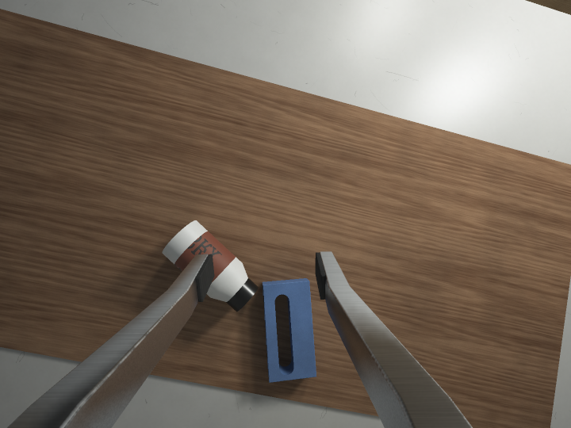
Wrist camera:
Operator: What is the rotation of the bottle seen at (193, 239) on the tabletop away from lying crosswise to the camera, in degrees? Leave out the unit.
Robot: 43
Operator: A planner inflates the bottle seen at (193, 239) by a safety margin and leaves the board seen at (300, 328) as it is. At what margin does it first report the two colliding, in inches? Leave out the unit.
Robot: 0.2
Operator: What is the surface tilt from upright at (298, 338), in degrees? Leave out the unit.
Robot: 90
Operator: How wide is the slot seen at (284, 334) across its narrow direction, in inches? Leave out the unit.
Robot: 0.6
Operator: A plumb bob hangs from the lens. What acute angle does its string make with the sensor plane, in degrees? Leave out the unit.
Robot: 83
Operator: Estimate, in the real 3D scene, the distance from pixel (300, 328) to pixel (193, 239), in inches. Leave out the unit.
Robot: 5.2
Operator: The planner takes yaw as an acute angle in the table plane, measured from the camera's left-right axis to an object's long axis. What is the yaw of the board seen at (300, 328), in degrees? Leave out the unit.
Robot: 86
